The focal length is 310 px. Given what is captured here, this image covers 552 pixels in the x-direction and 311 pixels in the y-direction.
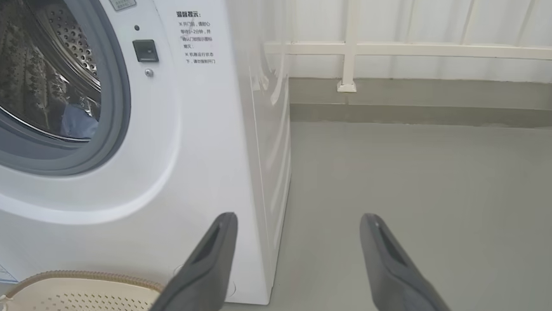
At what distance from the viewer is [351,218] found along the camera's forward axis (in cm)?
74.5

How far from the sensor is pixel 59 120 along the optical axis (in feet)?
1.897

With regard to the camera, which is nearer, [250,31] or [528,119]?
[250,31]

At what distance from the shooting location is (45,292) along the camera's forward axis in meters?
0.500

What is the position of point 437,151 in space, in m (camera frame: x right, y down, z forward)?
(0.503, -0.013, 0.967)

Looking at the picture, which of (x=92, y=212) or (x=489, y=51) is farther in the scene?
(x=489, y=51)

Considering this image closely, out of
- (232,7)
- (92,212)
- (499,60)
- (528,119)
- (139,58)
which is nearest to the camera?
(232,7)

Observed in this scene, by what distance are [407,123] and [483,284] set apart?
67.8cm

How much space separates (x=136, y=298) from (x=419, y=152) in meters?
0.860

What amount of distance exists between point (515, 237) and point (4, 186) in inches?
38.52

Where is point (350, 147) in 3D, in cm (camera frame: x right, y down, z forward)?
(24.1, -2.6, 102.5)

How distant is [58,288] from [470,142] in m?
1.148

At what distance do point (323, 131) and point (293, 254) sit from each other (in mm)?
558

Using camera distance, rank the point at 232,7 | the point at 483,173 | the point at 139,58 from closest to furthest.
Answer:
the point at 232,7
the point at 139,58
the point at 483,173

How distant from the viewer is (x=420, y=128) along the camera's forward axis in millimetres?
1099

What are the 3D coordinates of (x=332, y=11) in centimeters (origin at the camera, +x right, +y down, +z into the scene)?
(20.1, -51.1, 118.7)

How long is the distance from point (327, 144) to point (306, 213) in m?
0.345

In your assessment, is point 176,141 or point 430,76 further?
point 430,76

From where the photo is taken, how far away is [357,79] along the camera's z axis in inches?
52.71

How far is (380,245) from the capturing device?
8.9cm

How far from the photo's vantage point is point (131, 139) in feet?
1.316

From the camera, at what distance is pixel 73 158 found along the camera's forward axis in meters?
0.428

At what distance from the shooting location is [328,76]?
1.327 metres
